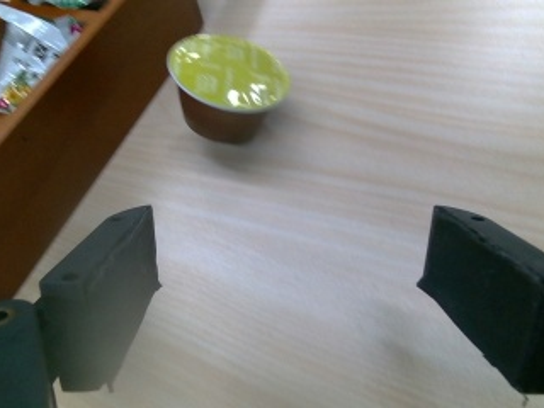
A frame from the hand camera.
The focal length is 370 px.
The point at (417,203) is how far from the camera? In millimeters, please. No need to be exact.
Answer: 161 mm
Measured from the camera, is the point at (254,19) farther than the point at (250,211)? Reply YES or NO.
Answer: YES
What's the camera depth reading for the point at (364,264)? In millimeters, please. No need to be exact.
Answer: 151 mm
Find the distance between the point at (272,36) and the camera. In millimeters, please. No need to be exact.
Answer: 224 mm
Is the point at (402,391) farther from the camera than the point at (167,68), or is it the other way around?
Answer: the point at (167,68)
how far away is the point at (364,264) from the point at (167,68)
In millimeters, please. No need to be exact.
Answer: 156 mm
